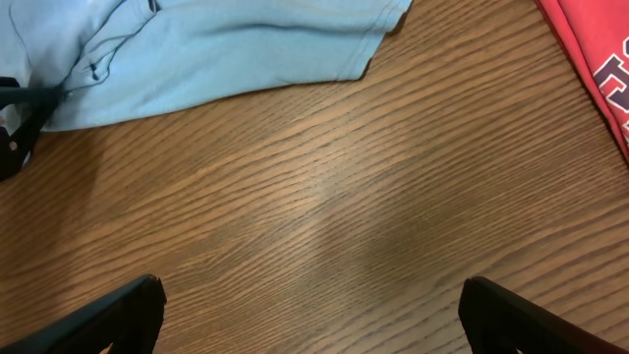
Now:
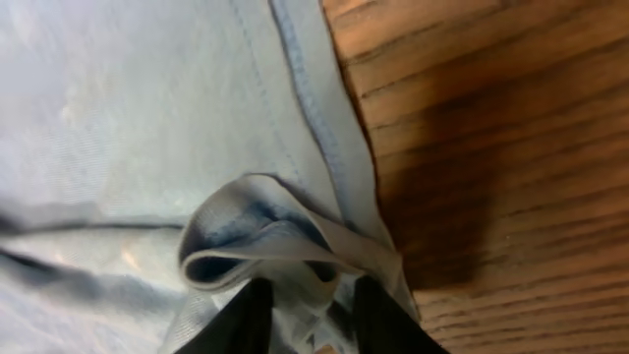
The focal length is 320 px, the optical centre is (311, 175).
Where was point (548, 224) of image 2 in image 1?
[358, 179]
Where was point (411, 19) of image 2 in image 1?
[309, 123]
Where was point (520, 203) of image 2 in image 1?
[348, 173]
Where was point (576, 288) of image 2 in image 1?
[371, 201]
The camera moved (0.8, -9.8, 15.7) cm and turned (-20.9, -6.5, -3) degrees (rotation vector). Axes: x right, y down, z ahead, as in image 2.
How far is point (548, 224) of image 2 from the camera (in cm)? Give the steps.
Same point in image 1: (358, 179)
Lens distortion: small
With the camera's turn undone = (358, 179) rotated by (20.9, 6.5, 3) degrees = (404, 60)
Disparity in y = 60 - 224 = -164 px
Pixels from centre = 60 - 175 = -115 px
Depth = (focal length * move down - pixels from centre * move ahead) / disparity = (320 * (-9.8) - (-115) * 15.7) / (-164) = (-3136 - (-1805.5)) / (-164) = -1330.5 / (-164) = 8.1 cm
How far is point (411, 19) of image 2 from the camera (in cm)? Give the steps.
Same point in image 1: (309, 123)
Lens distortion: small
With the camera's turn undone = (309, 123) rotated by (20.9, 6.5, 3) degrees = (355, -11)
Disparity in x = 355 - 411 = -56 px
Pixels from centre = 355 - 311 = 44 px
Depth = (focal length * move right - pixels from centre * move ahead) / disparity = (320 * 0.8 - 44 * 15.7) / (-56) = (256 - 690.8) / (-56) = -434.8 / (-56) = 7.8 cm
